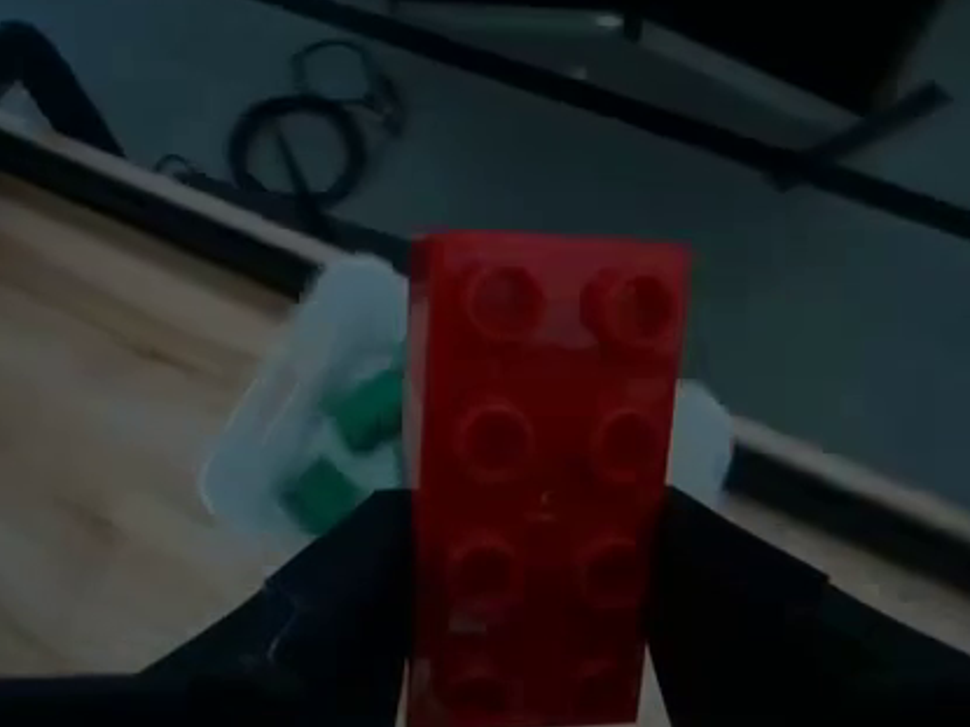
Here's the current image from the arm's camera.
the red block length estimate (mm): 62
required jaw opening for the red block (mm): 31
